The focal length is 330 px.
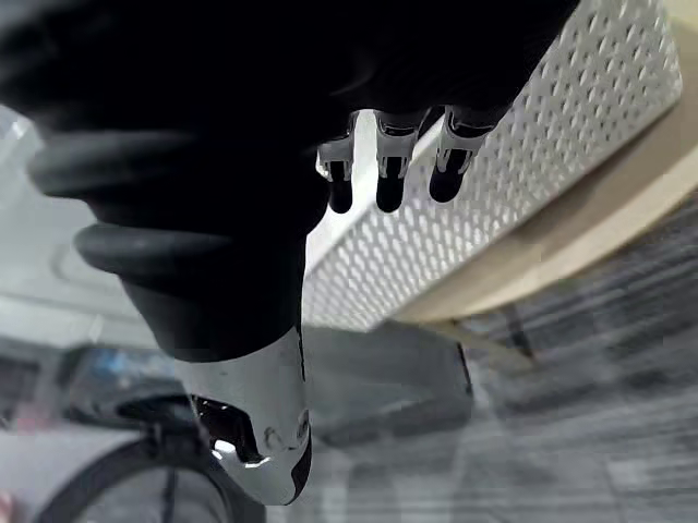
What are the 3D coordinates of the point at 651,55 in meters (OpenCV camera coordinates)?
(0.164, -0.116, 0.168)

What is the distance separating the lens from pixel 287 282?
0.232 ft

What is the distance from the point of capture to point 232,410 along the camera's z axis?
0.267 ft

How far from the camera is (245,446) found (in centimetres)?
8.8

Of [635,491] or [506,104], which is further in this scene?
[635,491]

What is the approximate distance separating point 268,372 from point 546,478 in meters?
0.665

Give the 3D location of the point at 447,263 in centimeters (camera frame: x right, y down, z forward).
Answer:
(9.0, -0.9, 27.9)

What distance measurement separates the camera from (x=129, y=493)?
60.3 cm

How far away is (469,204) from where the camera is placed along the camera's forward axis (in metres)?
0.229

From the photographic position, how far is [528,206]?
0.799ft

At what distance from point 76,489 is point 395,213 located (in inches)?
28.81

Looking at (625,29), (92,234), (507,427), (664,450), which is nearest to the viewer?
(92,234)

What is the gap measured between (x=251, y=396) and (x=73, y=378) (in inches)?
14.24

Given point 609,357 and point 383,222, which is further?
point 609,357

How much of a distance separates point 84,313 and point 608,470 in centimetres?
71.7

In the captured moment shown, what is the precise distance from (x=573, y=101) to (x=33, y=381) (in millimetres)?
500

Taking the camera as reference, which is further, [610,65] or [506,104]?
[610,65]

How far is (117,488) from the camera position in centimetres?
59.5

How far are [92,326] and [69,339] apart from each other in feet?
0.067

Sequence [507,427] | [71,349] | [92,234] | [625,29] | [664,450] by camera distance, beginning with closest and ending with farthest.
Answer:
1. [92,234]
2. [625,29]
3. [71,349]
4. [664,450]
5. [507,427]

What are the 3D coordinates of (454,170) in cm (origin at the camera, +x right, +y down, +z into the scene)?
(4.5, -4.1, 13.1)

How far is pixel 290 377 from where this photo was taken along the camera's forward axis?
0.086 meters

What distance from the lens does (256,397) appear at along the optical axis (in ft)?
0.267
